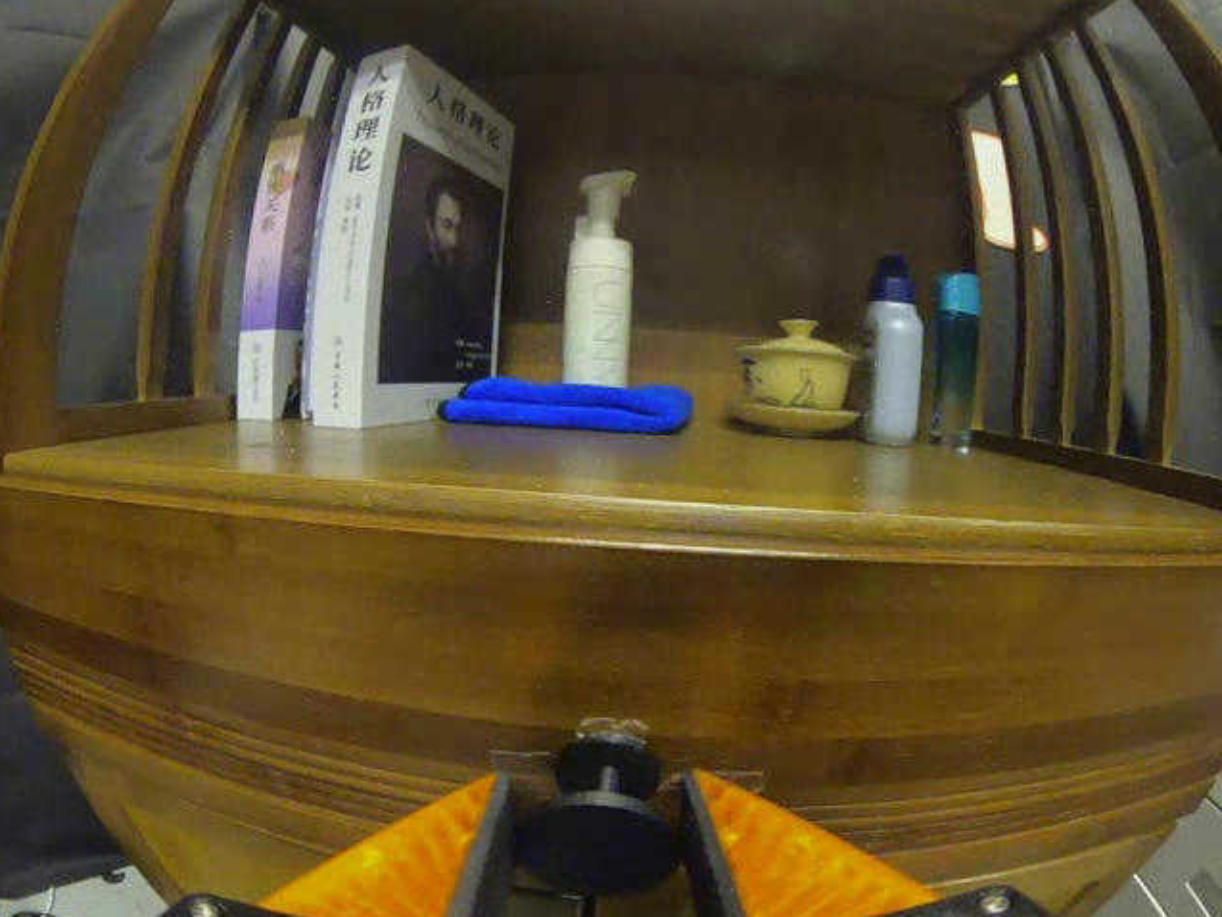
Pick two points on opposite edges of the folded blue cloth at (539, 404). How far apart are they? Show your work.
Real span ≈ 13.8 cm
Endpoints: (452, 400), (691, 412)
Span in the image = √((691 − 452)² + (412 − 400)²) = 239 px
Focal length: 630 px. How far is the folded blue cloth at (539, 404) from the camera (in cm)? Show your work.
Depth = focal length × real span ÷ span in the image = 630 × 13.8 ÷ 239 = 36.4 cm
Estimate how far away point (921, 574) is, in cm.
13.5
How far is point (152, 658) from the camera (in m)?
0.158
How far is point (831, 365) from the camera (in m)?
0.355
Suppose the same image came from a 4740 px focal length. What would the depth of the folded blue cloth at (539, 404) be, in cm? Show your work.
Depth = focal length × real span ÷ span in the image = 4740 × 13.8 ÷ 239 = 273.7 cm
